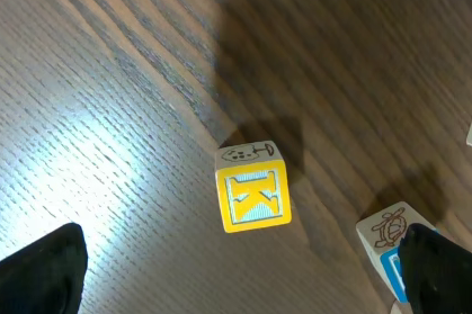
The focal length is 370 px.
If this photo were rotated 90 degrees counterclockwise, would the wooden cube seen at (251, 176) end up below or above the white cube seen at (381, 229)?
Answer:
below
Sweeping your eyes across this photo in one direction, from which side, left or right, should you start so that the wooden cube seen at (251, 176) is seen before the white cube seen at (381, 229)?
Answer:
left
